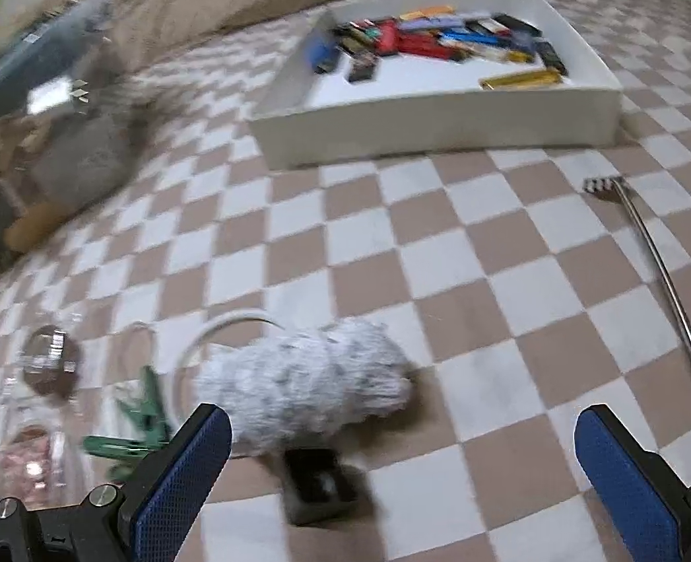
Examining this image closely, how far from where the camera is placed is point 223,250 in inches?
10.29

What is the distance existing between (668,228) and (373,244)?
17.7 cm

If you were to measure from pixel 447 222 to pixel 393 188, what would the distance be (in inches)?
1.96

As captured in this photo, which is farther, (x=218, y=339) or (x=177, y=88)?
(x=177, y=88)

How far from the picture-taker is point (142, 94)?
22.13 inches

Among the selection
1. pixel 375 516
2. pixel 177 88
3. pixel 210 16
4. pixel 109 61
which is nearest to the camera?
pixel 375 516

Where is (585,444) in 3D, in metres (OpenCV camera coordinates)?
(0.064, 0.045, 0.090)

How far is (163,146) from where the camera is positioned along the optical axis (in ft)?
1.309

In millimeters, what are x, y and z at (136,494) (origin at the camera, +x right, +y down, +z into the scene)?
(-47, 45, 71)

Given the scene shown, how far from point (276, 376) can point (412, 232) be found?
127 mm

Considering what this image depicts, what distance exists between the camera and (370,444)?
0.159 metres

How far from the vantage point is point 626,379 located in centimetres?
14.1

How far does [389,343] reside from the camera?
0.157 meters

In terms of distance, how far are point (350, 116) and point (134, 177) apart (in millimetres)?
255

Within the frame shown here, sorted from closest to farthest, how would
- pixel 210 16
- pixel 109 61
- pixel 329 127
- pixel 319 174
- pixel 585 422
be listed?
pixel 585 422
pixel 329 127
pixel 319 174
pixel 109 61
pixel 210 16

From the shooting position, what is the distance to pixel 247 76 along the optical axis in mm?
456

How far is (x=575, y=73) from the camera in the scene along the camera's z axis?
28.6cm

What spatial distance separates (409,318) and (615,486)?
130 mm

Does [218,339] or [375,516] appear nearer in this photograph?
[375,516]

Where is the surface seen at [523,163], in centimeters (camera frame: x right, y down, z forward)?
(11.6, -7.9, 24.4)

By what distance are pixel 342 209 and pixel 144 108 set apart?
0.443 metres

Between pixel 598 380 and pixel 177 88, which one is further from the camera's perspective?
pixel 177 88

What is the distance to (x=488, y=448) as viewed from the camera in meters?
0.144
